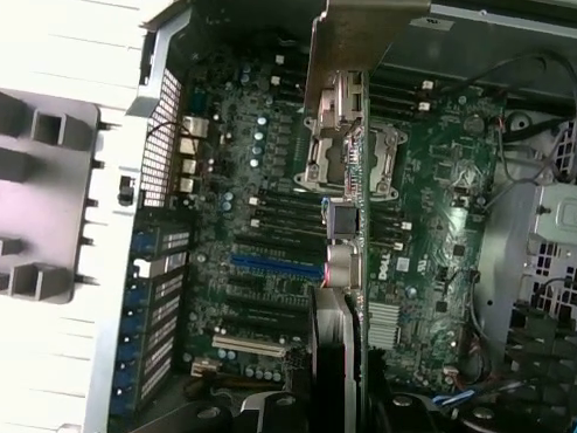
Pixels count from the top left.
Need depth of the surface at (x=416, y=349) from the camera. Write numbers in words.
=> Forty-five centimetres.
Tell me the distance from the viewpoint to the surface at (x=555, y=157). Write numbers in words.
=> Forty-five centimetres.
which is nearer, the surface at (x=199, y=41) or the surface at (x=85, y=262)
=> The surface at (x=199, y=41).
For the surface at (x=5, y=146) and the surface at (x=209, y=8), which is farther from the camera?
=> The surface at (x=5, y=146).
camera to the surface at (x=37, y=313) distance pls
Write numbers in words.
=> Forty-eight centimetres.
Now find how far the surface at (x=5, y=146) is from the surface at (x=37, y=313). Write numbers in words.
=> Seventeen centimetres.
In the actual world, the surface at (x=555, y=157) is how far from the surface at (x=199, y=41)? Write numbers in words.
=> Thirty-six centimetres.
